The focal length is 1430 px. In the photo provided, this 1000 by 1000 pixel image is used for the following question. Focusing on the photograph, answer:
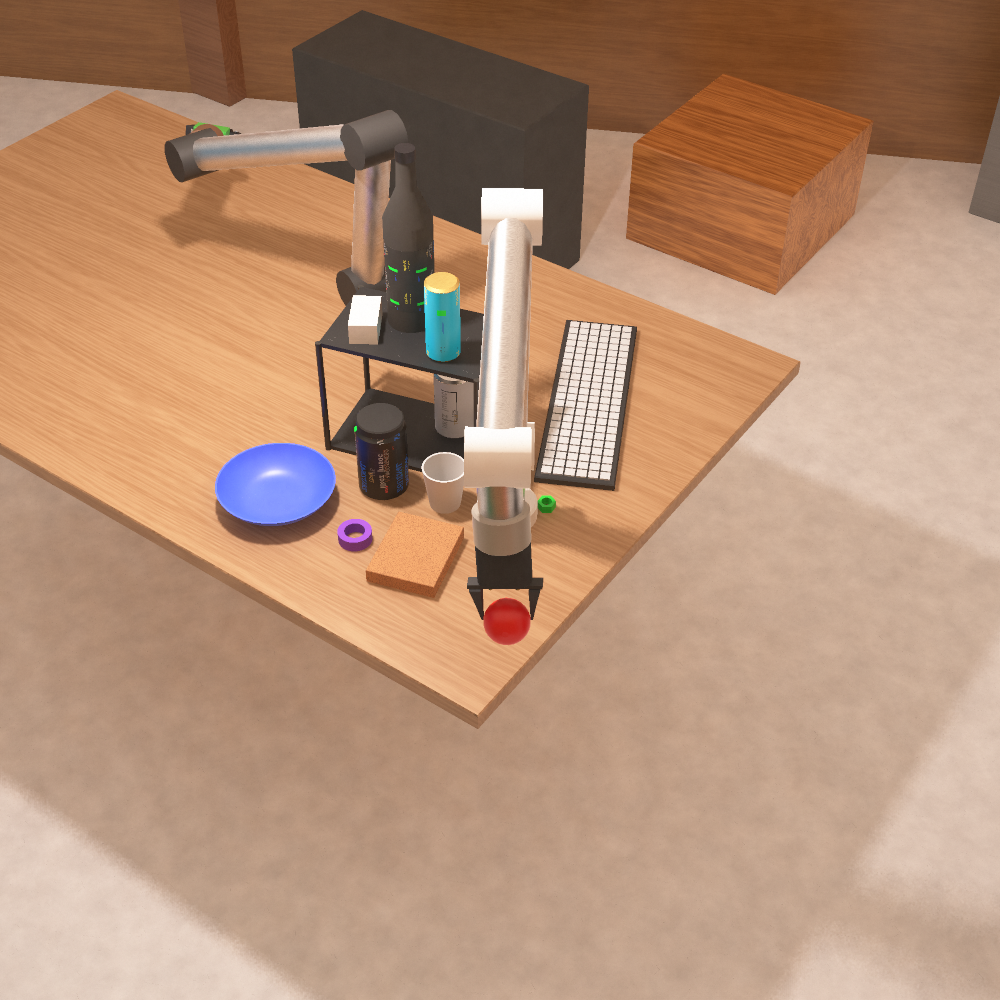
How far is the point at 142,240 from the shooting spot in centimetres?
281.8

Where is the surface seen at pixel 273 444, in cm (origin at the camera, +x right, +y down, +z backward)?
(-36.6, -9.0, -231.6)

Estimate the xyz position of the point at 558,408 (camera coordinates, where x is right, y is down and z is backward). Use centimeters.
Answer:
(9.9, -15.5, -242.4)

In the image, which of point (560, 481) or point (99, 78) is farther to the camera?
point (99, 78)

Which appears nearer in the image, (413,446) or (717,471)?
(413,446)

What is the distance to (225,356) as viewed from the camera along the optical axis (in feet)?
8.36

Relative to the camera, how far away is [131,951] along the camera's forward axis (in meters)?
2.55

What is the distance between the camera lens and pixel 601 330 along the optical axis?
2.59 metres

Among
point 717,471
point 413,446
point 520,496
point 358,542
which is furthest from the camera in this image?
point 717,471

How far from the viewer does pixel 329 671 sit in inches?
118.89

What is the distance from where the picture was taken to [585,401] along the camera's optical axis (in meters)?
2.44

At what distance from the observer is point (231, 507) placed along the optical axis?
2.23 m

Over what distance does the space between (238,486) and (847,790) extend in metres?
1.35

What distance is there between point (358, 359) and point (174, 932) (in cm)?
107.9

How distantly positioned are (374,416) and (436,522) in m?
0.19

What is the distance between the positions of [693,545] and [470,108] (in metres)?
1.28

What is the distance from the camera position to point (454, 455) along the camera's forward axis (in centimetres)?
224.5
